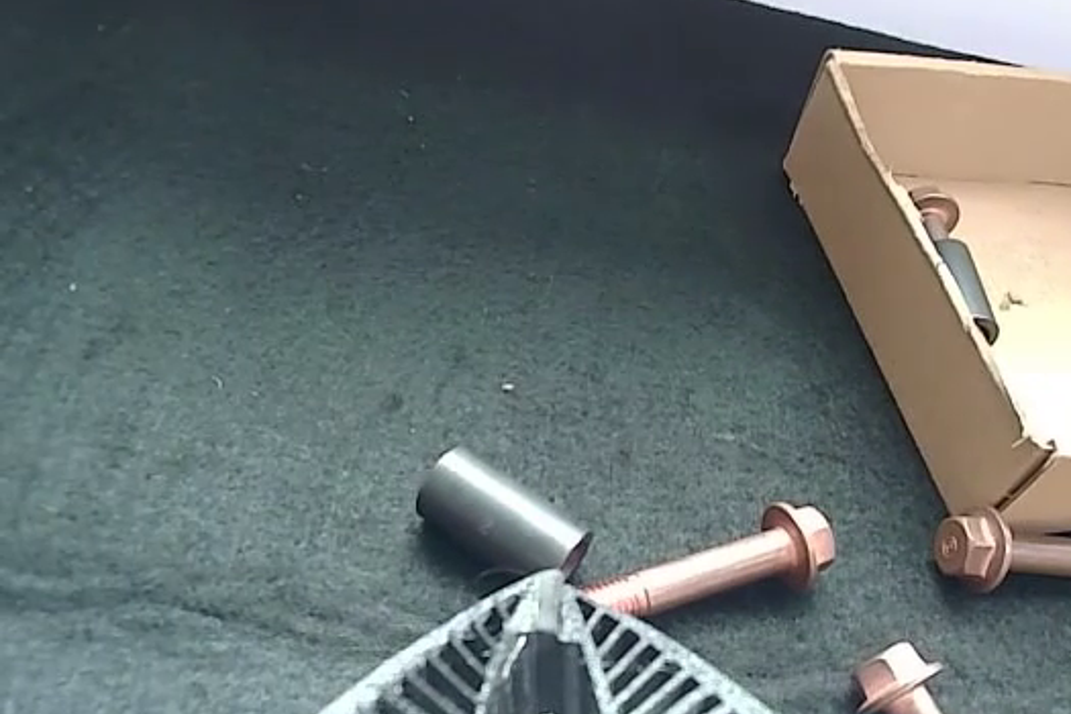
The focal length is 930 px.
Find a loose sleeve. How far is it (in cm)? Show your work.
Location: (500, 517)
Edge pixels: (475, 559), (524, 489)
Span in the image = √((524 - 475)² + (559 - 489)²) = 85 px
Actual span ≈ 1.7 cm
Depth = focal length × actual span / span in the image = 930 × 1.7 / 85 = 18.6 cm
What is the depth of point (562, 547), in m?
0.177
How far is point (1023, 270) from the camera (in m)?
0.294
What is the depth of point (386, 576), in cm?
17.9
